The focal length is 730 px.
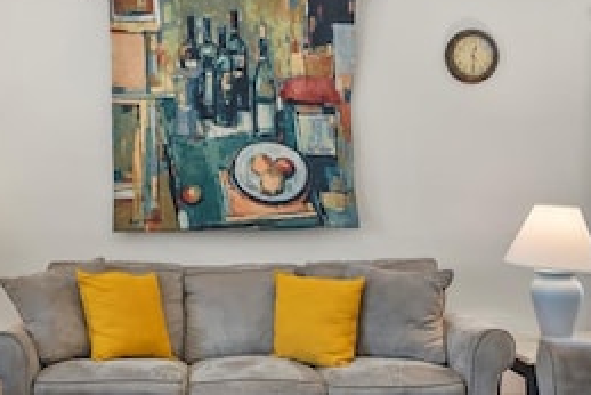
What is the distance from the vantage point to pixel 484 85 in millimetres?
4122

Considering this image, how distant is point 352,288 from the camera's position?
3.38m

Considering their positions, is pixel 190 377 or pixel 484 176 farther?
pixel 484 176

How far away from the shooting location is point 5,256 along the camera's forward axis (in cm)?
383

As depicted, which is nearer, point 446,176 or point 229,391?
point 229,391

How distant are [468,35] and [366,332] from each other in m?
1.77

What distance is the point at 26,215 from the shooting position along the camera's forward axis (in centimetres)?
385

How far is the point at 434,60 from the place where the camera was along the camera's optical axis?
161 inches

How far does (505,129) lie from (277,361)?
1886 mm

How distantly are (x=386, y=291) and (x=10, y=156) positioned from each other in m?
2.11

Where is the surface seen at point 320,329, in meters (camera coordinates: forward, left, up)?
(3.31, -0.10, -0.60)

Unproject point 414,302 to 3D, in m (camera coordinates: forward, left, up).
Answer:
(3.40, -0.53, -0.48)

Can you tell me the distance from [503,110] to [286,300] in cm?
169

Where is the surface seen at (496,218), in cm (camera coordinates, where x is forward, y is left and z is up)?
(412, -110, -11)

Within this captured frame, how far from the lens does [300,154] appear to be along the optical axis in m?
3.91

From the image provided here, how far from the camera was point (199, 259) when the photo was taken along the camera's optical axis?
3949mm

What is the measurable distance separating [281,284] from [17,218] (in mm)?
1522

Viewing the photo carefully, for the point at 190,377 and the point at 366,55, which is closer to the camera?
the point at 190,377

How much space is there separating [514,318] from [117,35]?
266cm

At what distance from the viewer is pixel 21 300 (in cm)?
319

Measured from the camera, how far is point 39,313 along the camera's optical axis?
3.18 metres
